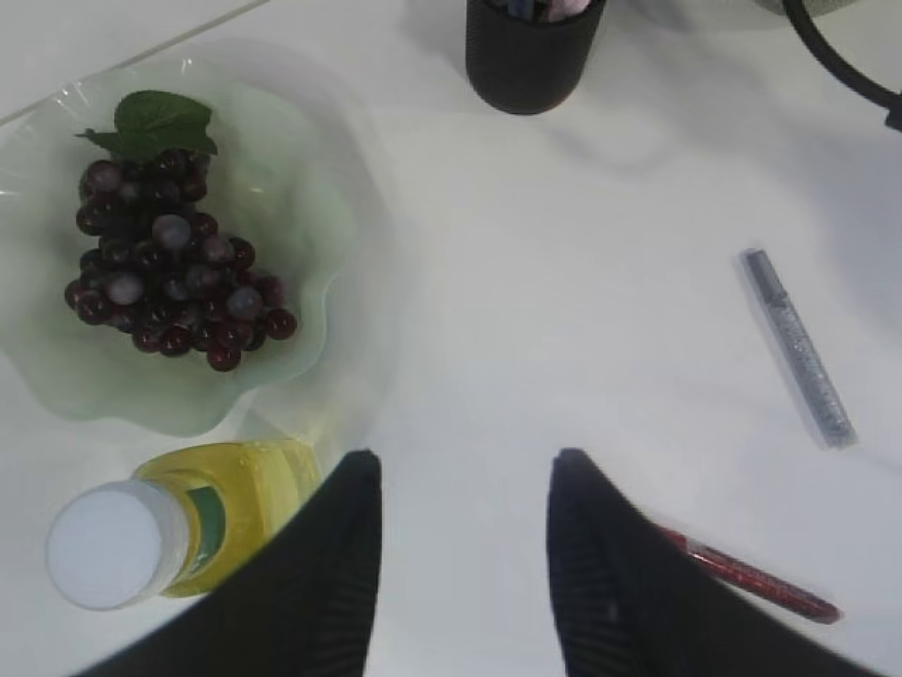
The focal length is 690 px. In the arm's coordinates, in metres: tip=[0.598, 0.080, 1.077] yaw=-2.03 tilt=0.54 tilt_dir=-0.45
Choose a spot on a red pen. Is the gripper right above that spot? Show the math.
Red pen: at (740, 574)
Spot straight below the gripper: (460, 454)
Offset right in the picture: about 0.163 m
Offset up in the picture: about -0.066 m
Picture right, in the arm's axes = (cos(yaw), sin(yaw)) = (cos(-2.03), sin(-2.03)) = (-0.443, -0.896)
Picture up, in the arm's axes = (-sin(yaw), cos(yaw)) = (0.896, -0.443)
Move = offset right * picture right + offset up * picture up = 0.163 * (-0.443, -0.896) + (-0.066) * (0.896, -0.443) = (-0.131, -0.117) m
Goal = tip + move = (0.598, 0.080) + (-0.131, -0.117) = (0.467, -0.037) m
Length of the move = sqrt((-0.131)^2 + (-0.117)^2) = 0.176 m
Lined up (within 0.02 m)? 0.176 >= 0.02, so no
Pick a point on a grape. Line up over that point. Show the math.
Grape: at (123, 289)
Spot straight below the gripper: (460, 454)
Offset right in the picture: about -0.178 m
Offset up in the picture: about 0.086 m
Picture right, in the arm's axes = (cos(yaw), sin(yaw)) = (cos(-2.03), sin(-2.03)) = (-0.443, -0.896)
Picture up, in the arm's axes = (-sin(yaw), cos(yaw)) = (0.896, -0.443)
Move = offset right * picture right + offset up * picture up = -0.178 * (-0.443, -0.896) + 0.086 * (0.896, -0.443) = (0.156, 0.121) m
Goal = tip + move = (0.598, 0.080) + (0.156, 0.121) = (0.754, 0.201) m
Length of the move = sqrt(0.156^2 + 0.121^2) = 0.197 m
Lined up before the move (within 0.02 m)? 0.197 >= 0.02, so no
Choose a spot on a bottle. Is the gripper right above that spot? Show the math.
Bottle: at (167, 532)
Spot straight below the gripper: (460, 454)
Offset right in the picture: about -0.097 m
Offset up in the picture: about -0.020 m
Picture right, in the arm's axes = (cos(yaw), sin(yaw)) = (cos(-2.03), sin(-2.03)) = (-0.443, -0.896)
Picture up, in the arm's axes = (-sin(yaw), cos(yaw)) = (0.896, -0.443)
Move = offset right * picture right + offset up * picture up = -0.097 * (-0.443, -0.896) + (-0.020) * (0.896, -0.443) = (0.025, 0.096) m
Goal = tip + move = (0.598, 0.080) + (0.025, 0.096) = (0.623, 0.176) m
Length of the move = sqrt(0.025^2 + 0.096^2) = 0.099 m
Lined up (within 0.02 m)? 0.099 >= 0.02, so no
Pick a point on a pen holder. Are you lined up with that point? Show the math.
Pen holder: at (524, 64)
Spot straight below the gripper: (460, 454)
Offset right in the picture: about 0.036 m
Offset up in the picture: about 0.227 m
Picture right, in the arm's axes = (cos(yaw), sin(yaw)) = (cos(-2.03), sin(-2.03)) = (-0.443, -0.896)
Picture up, in the arm's axes = (-sin(yaw), cos(yaw)) = (0.896, -0.443)
Move = offset right * picture right + offset up * picture up = 0.036 * (-0.443, -0.896) + 0.227 * (0.896, -0.443) = (0.187, -0.133) m
Goal = tip + move = (0.598, 0.080) + (0.187, -0.133) = (0.785, -0.053) m
Length of the move = sqrt(0.187^2 + (-0.133)^2) = 0.229 m
Lined up (within 0.02 m)? 0.229 >= 0.02, so no
